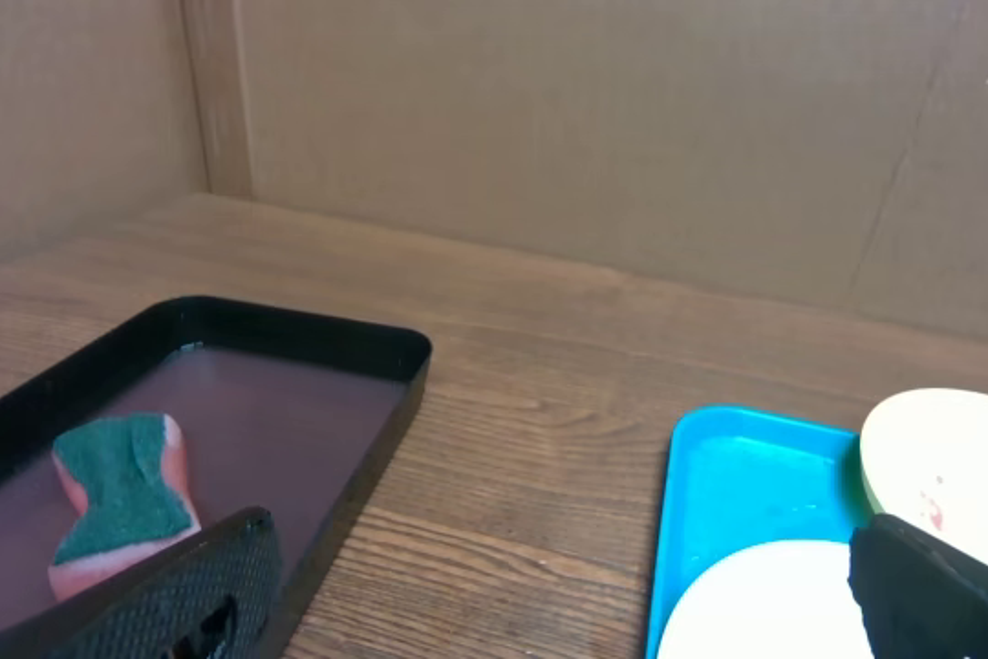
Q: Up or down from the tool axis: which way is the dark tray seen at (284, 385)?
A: In the tool frame, the vertical direction toward the dark tray seen at (284, 385) is down.
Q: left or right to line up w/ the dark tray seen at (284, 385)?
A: I'd say left.
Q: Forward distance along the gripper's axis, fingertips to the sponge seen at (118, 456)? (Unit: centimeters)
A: 15.3 centimeters along the approach axis.
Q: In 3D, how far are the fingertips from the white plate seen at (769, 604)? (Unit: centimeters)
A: The gap is 23.1 centimeters.
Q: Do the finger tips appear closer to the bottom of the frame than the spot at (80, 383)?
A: Yes.
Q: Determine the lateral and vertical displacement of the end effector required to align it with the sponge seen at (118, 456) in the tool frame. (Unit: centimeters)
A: The in-plane displacement from the gripper axis to the sponge seen at (118, 456) amounts to 21.4 centimeters to the left and 10.4 centimeters down.
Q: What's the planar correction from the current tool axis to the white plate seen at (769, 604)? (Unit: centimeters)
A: The gripper should go 9.6 centimeters to the right and 16.9 centimeters down.
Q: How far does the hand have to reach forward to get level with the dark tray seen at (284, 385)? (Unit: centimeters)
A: Something like 25.8 centimeters.
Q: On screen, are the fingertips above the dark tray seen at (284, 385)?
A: No.
